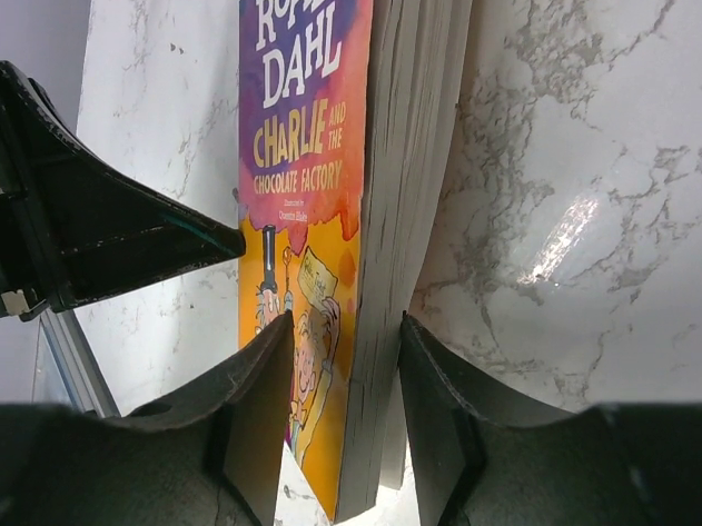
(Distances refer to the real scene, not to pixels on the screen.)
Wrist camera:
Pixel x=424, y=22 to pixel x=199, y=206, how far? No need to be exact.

20 cm

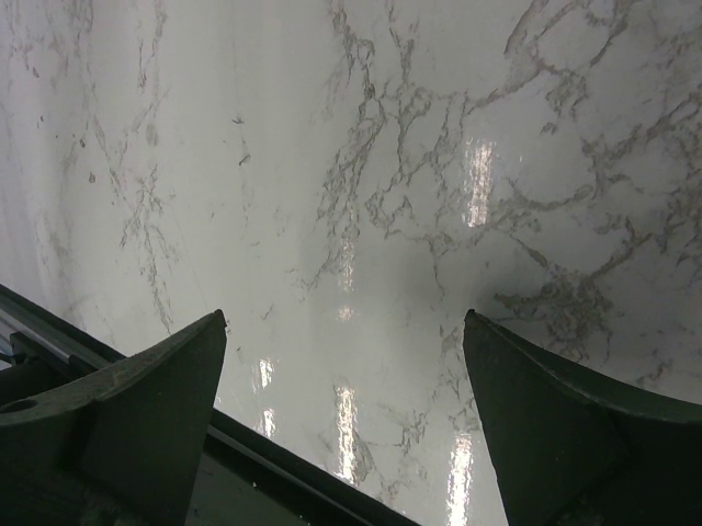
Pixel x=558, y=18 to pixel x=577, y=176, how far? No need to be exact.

4 cm

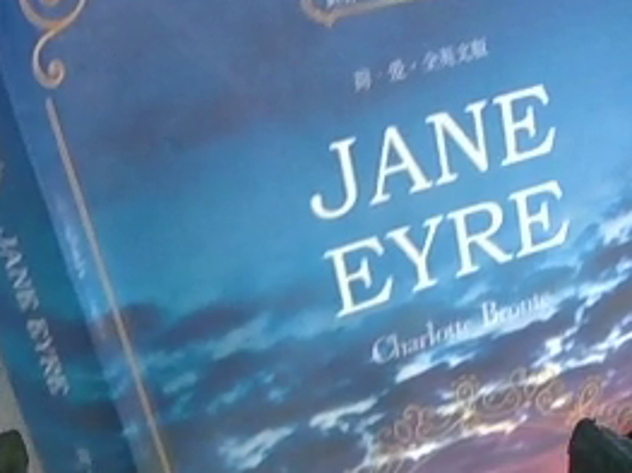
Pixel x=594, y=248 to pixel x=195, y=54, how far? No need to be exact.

9 cm

